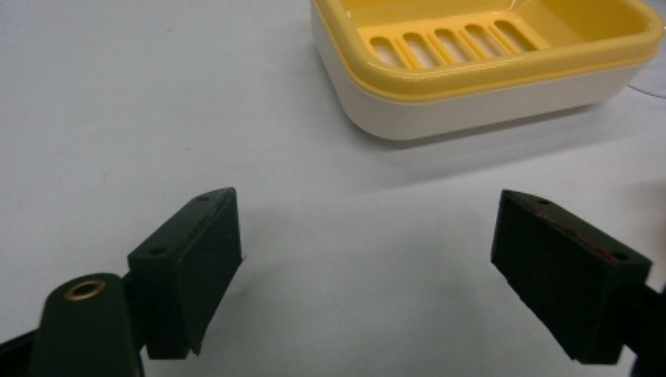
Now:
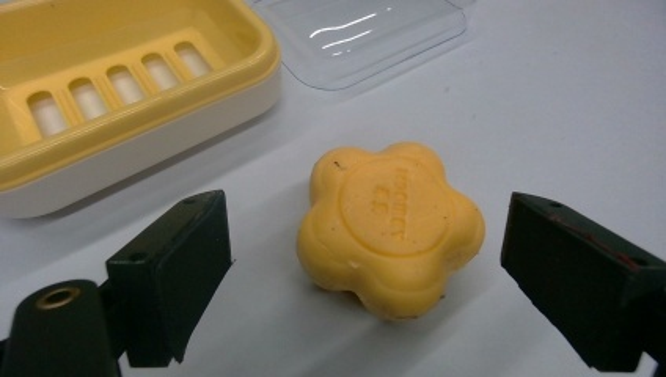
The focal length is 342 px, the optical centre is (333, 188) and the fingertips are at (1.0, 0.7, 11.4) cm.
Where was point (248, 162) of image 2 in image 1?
[579, 148]
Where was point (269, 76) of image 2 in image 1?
[642, 62]
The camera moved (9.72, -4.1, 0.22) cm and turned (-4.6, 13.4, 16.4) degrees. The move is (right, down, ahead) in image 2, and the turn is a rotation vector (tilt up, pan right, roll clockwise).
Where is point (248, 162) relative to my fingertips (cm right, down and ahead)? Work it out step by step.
Same point in image 1: (579, 148)
Lens distortion: small
With the camera's turn undone = (579, 148) rotated by (4.6, -13.4, -16.4) degrees = (456, 76)
Parallax in x = 456 - 248 = 208 px
Pixels from centre = 456 - 333 = 123 px
Depth = (focal length · move right - pixels from centre · move ahead) / parallax = (342 · 9.72 - 123 · 0.22) / 208 = (3324.24 - 27.06) / 208 = 3297.18 / 208 = 15.9 cm
Right of the camera = (x - centre x) · depth / focal length = (248 - 333) · 15.9 / 342 = -4.0 cm
Down from the camera = (y - centre y) · depth / focal length = (162 - 188) · 15.9 / 342 = -1.2 cm
Offset = (right, down, depth) - fingertips = (-4.0, -1.2, 15.9) - (1.0, 0.7, 11.4) = (-5.0, -1.9, 4.5) cm
Would closing now pinch that exact spot? no
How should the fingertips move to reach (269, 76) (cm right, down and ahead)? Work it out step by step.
Same point in image 1: (642, 62)
Lens distortion: small
With the camera's turn undone = (642, 62) rotated by (4.6, -13.4, -16.4) degrees = (486, -12)
Parallax in x = 486 - 269 = 217 px
Pixels from centre = 486 - 333 = 153 px
Depth = (focal length · move right - pixels from centre · move ahead) / parallax = (342 · 9.72 - 153 · 0.22) / 217 = (3324.24 - 33.66) / 217 = 3290.58 / 217 = 15.2 cm
Right of the camera = (x - centre x) · depth / focal length = (269 - 333) · 15.2 / 342 = -2.8 cm
Down from the camera = (y - centre y) · depth / focal length = (76 - 188) · 15.2 / 342 = -5.0 cm
Offset = (right, down, depth) - fingertips = (-2.8, -5.0, 15.2) - (1.0, 0.7, 11.4) = (-3.8, -5.7, 3.8) cm
Would closing now pinch that exact spot? no
